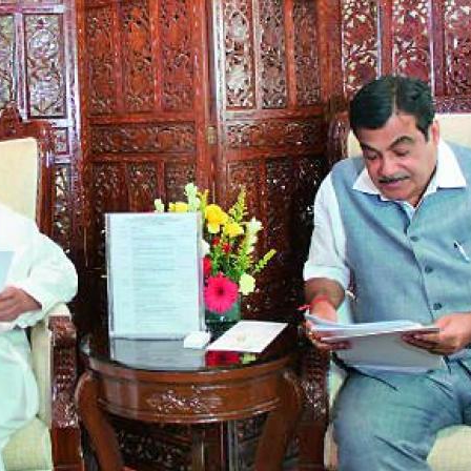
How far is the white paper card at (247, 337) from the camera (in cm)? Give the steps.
Edges: (206, 350), (287, 324)
Real span ≈ 21.7 cm
Apparent span = sqrt((287 - 206)^2 + (350 - 324)^2) = 85 px
Focal length ≈ 900 px
Depth = focal length * real span / apparent span = 900 * 21.7 / 85 = 229.8 cm
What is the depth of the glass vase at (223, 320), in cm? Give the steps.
Edges: (205, 323), (241, 311)
Real span ≈ 10.5 cm
Apparent span = sqrt((241 - 205)^2 + (323 - 311)^2) = 38 px
Depth = focal length * real span / apparent span = 900 * 10.5 / 38 = 248.7 cm
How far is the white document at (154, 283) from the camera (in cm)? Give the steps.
Edges: (154, 212), (154, 339)
Real span ≈ 32.8 cm
Apparent span = 339 - 212 = 127 px
Depth = focal length * real span / apparent span = 900 * 32.8 / 127 = 232.4 cm
